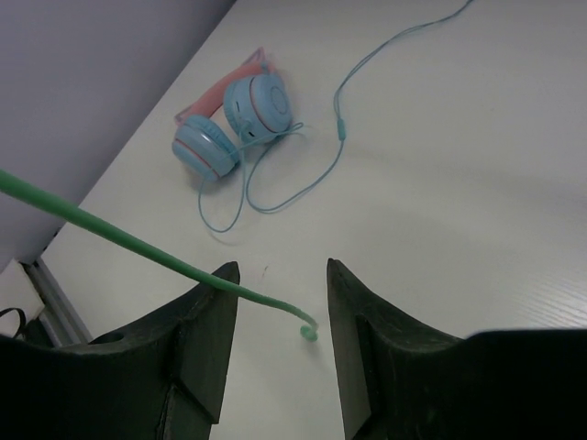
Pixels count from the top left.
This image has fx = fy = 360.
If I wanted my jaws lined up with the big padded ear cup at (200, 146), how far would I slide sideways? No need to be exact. left by 0.10m
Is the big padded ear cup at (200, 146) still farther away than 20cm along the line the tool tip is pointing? yes
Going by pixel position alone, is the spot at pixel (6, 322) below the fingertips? yes
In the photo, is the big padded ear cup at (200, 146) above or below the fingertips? above
